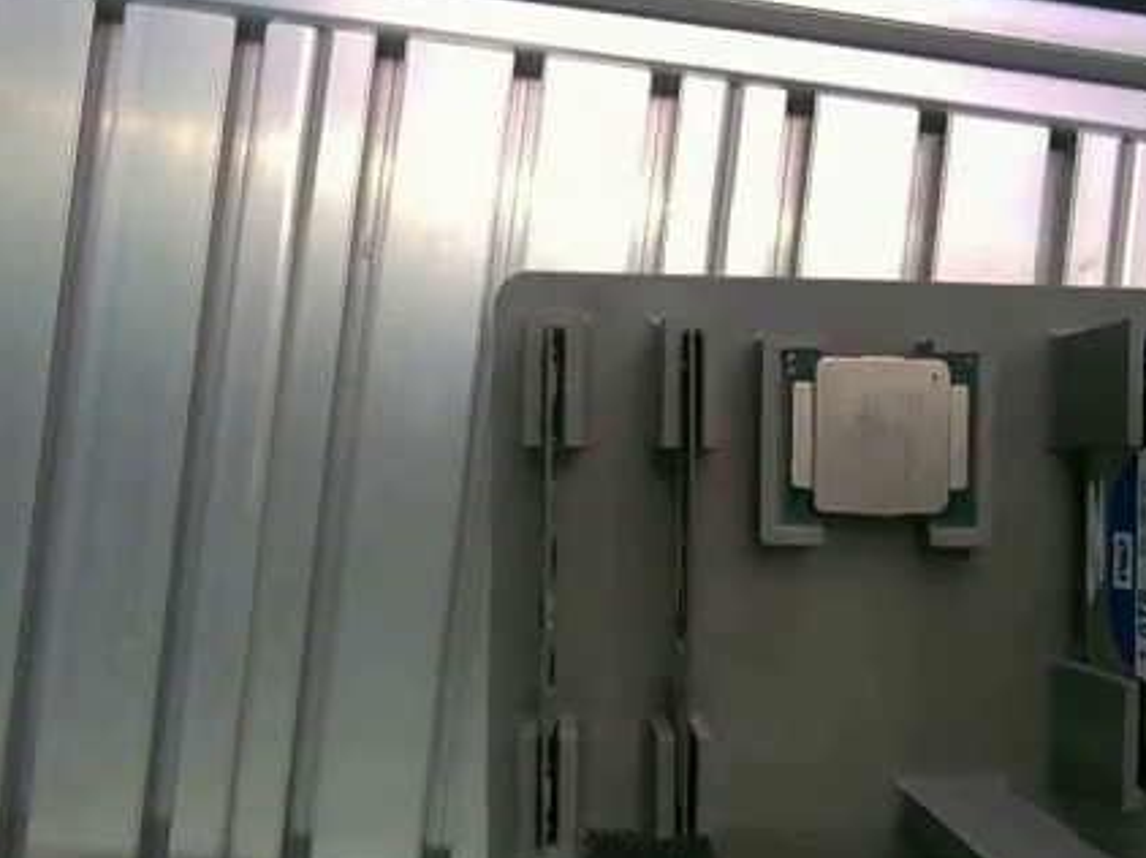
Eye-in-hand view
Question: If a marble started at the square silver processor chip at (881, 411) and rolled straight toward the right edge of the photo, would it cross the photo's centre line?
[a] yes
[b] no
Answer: [b]

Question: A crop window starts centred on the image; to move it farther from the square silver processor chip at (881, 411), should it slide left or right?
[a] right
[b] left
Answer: [b]

